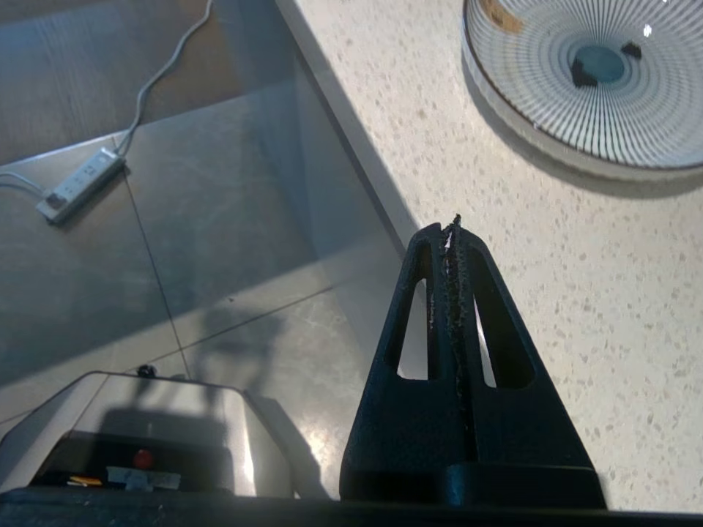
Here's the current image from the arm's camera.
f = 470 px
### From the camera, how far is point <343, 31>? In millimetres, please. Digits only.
282

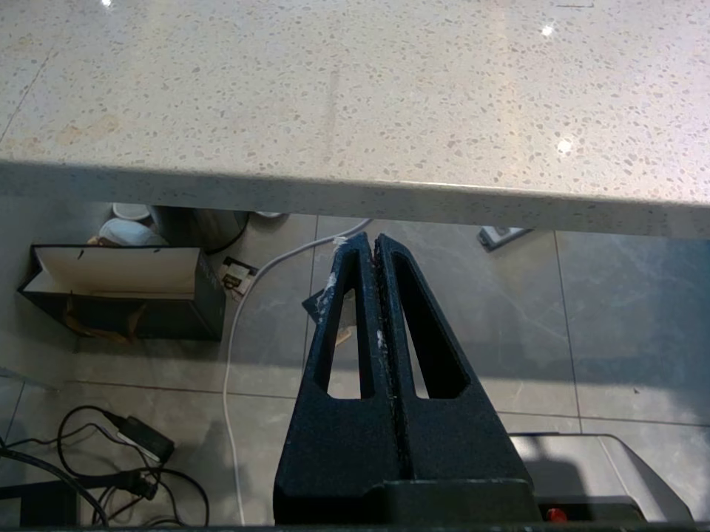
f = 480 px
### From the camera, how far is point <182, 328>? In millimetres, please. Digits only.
931

